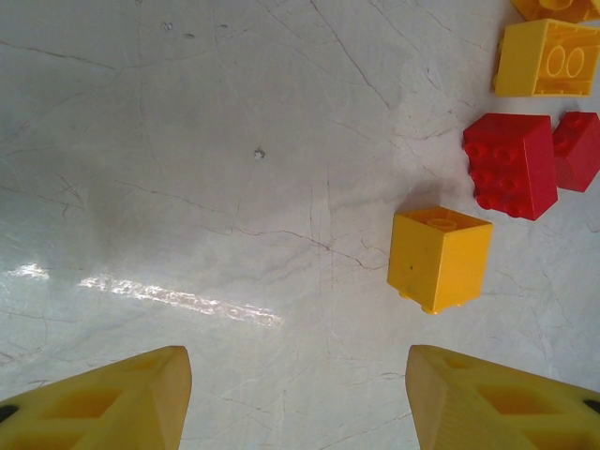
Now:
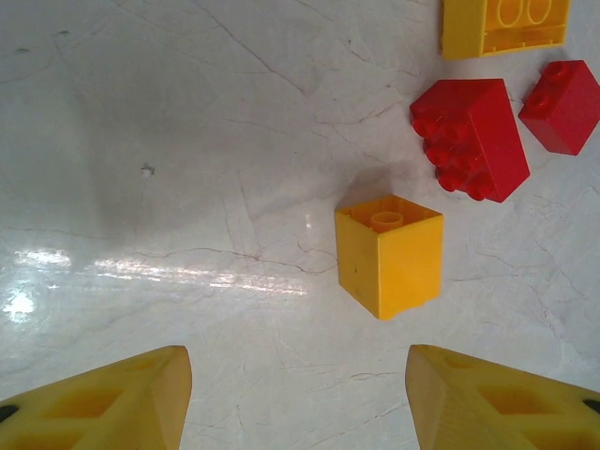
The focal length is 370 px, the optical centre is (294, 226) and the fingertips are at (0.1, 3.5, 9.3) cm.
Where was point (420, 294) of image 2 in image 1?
[463, 294]
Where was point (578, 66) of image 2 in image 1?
[592, 117]
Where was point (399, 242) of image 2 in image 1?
[458, 243]
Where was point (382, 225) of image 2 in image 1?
[440, 228]
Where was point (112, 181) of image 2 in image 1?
[229, 159]
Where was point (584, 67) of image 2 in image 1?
[596, 119]
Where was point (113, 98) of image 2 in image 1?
[247, 87]
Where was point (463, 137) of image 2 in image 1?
[514, 159]
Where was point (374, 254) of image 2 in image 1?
[437, 251]
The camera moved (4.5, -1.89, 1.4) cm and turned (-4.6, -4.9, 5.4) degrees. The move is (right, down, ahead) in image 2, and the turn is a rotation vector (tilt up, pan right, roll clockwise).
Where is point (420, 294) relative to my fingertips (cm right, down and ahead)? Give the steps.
Match in image 1: (463, 294)
Lens distortion: small
Corrected for the turn = (463, 294) rotated by (4.6, 4.9, -5.4) degrees = (505, 248)
Disparity in x = 505 - 420 = 85 px
Pixels from centre = 505 - 294 = 211 px
Depth = (focal length * move right - pixels from centre * move ahead) / disparity = (370 * 4.5 - 211 * 1.4) / 85 = (1665 - 295.4) / 85 = 1369.6 / 85 = 16.1 cm
Right of the camera = (x - centre x) * depth / focal length = (420 - 294) * 16.1 / 370 = 5.5 cm
Down from the camera = (y - centre y) * depth / focal length = (294 - 226) * 16.1 / 370 = 3.0 cm
From the fingertips = (right, down, depth) - fingertips = (5.5, 3.0, 16.1) - (0.1, 3.5, 9.3) = (5.4, -0.5, 6.8) cm
Between the fingers? no
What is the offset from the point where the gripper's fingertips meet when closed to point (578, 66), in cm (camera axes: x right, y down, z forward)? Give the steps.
Match in image 1: (592, 117)
Lens distortion: small
Corrected for the turn = (592, 117) rotated by (4.6, 4.9, -5.4) degrees = (644, 41)
Disparity in x = 644 - 578 = 66 px
Pixels from centre = 644 - 294 = 350 px
Depth = (focal length * move right - pixels from centre * move ahead) / disparity = (370 * 4.5 - 350 * 1.4) / 66 = (1665 - 490) / 66 = 1175 / 66 = 17.8 cm
Right of the camera: about 13.9 cm
Down from the camera: about -7.8 cm
From the fingertips = (right, down, depth) - fingertips = (13.9, -7.8, 17.8) - (0.1, 3.5, 9.3) = (13.8, -11.3, 8.5) cm
Between the fingers? no
